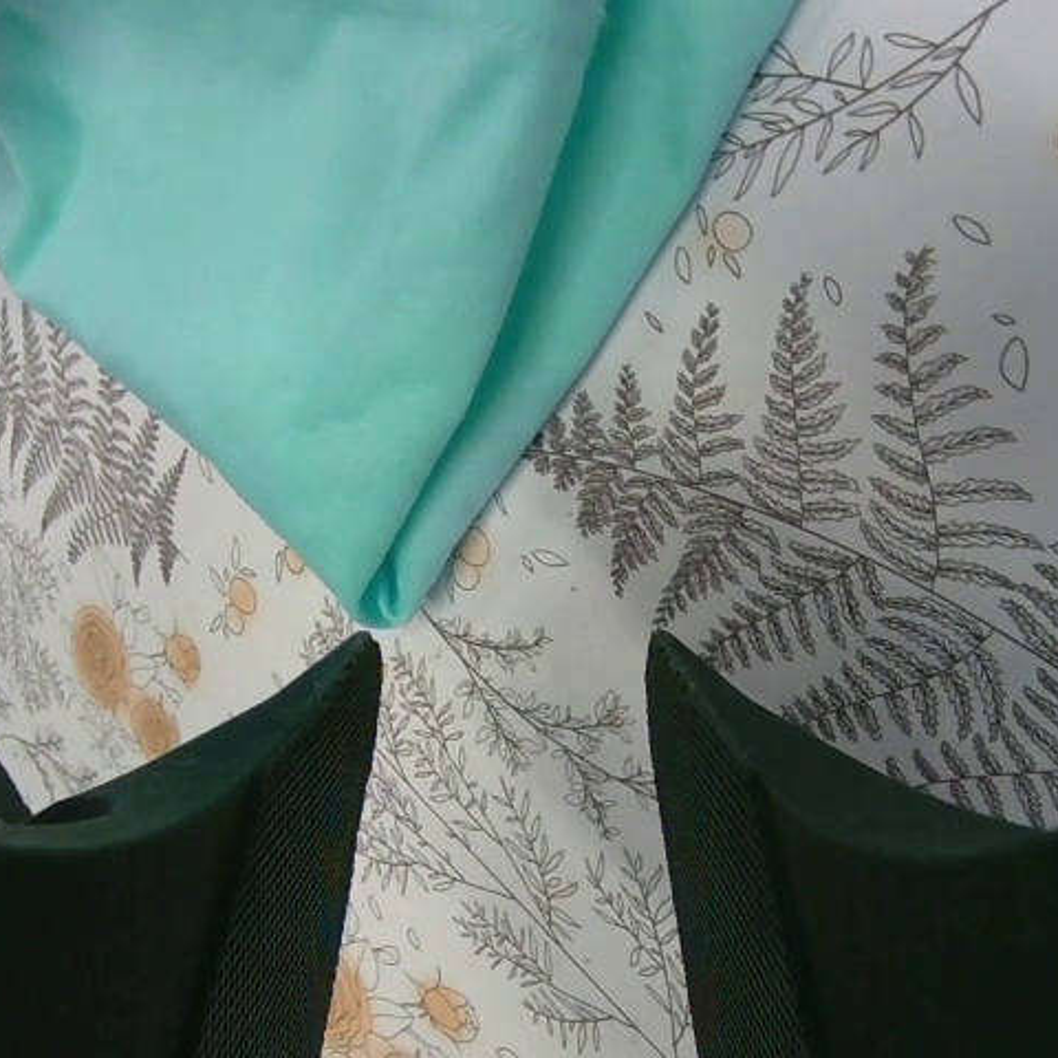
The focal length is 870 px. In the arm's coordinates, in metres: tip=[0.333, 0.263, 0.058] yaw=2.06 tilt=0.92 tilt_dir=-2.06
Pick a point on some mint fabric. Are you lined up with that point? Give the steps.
Mint fabric: pixel (349, 232)
Going straight down, the gripper lands at: (632, 604)
Gap right in the picture ≈ -0.051 m
Gap up in the picture ≈ 0.077 m
Picture right, in the arm's axes = (cos(yaw), sin(yaw)) = (cos(2.06), sin(2.06)) = (-0.470, 0.883)
Picture up, in the arm's axes = (-sin(yaw), cos(yaw)) = (-0.883, -0.470)
Move = gap right × picture right + gap up × picture up = -0.051 × (-0.470, 0.883) + 0.077 × (-0.883, -0.470) = (-0.044, -0.081) m
Goal = tip + move = (0.333, 0.263) + (-0.044, -0.081) = (0.289, 0.182) m
Distance to move = √((-0.044)² + (-0.081)²) = 0.092 m
Lined up (within 0.02 m)? 0.092 ≥ 0.02, so no
